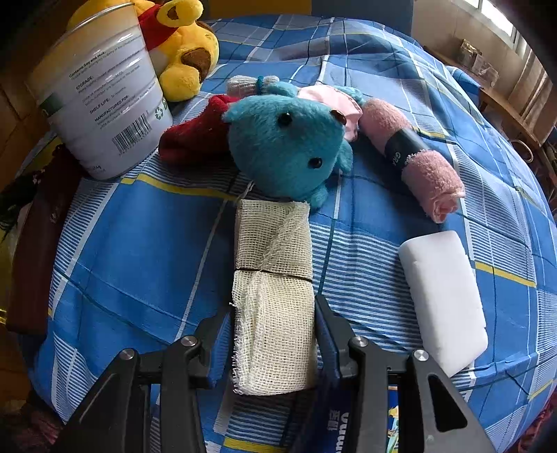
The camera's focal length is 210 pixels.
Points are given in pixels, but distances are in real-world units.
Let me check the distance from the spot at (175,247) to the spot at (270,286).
7.5 cm
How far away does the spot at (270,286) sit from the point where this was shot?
10.4 cm
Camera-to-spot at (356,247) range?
13.3 cm
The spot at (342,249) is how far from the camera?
13.3 cm
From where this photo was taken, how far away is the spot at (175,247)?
13.6 cm
